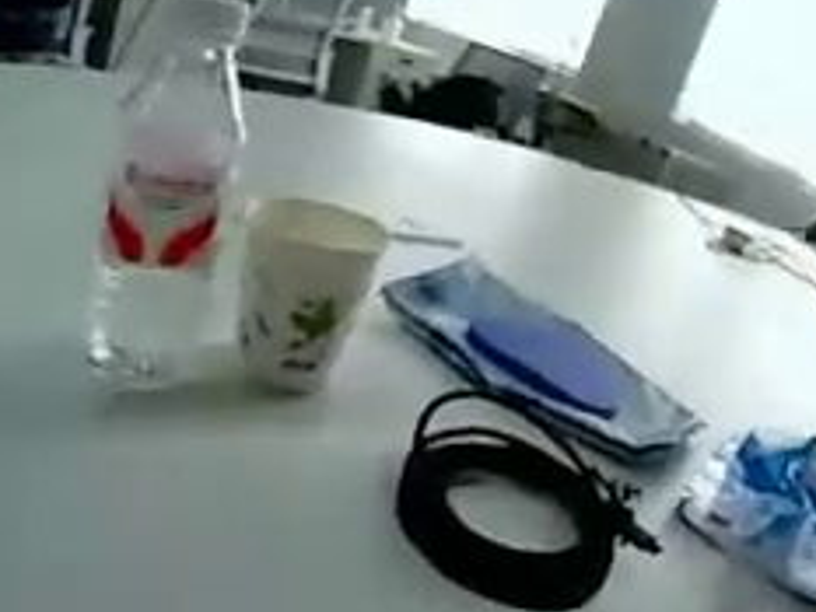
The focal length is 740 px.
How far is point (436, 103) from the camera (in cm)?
273.7
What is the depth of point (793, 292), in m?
1.080
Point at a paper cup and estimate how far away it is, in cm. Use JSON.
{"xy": [309, 292], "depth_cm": 33.5}
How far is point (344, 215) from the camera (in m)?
0.375
